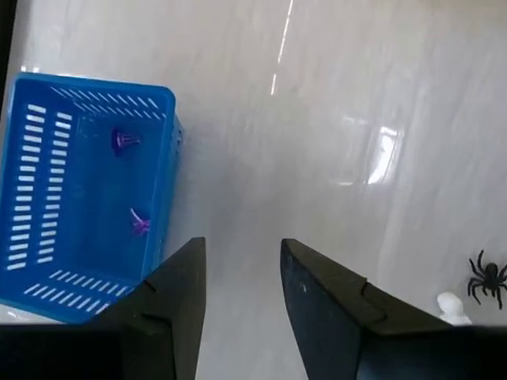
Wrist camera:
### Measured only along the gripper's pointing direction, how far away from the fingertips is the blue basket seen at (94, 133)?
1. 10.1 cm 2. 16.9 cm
2

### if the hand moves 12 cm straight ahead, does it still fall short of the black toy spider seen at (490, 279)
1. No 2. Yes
1

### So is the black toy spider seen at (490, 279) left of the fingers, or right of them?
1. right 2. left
1

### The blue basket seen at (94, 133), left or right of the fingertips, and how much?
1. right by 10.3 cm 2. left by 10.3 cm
2

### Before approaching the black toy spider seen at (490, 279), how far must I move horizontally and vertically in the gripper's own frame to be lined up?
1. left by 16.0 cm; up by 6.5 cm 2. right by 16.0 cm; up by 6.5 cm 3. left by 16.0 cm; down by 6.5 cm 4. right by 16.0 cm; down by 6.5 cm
4

